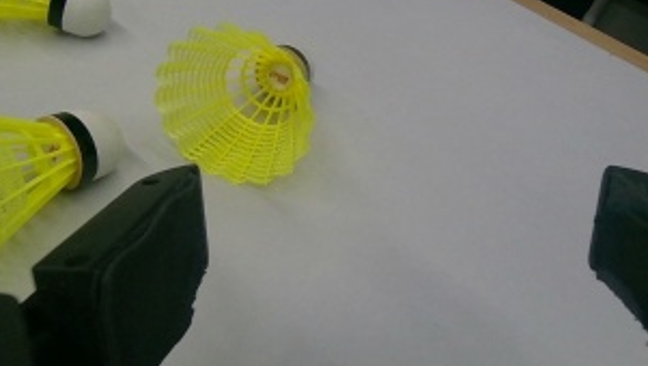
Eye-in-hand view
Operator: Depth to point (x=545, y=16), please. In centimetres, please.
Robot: 44.5 cm
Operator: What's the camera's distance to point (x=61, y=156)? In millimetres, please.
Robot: 159 mm
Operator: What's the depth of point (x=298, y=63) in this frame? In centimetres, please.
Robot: 21.3 cm
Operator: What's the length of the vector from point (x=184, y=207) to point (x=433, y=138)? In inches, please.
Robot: 7.0 in
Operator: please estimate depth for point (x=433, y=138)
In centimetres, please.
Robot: 24.1 cm
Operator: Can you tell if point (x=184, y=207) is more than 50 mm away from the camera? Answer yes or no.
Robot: yes
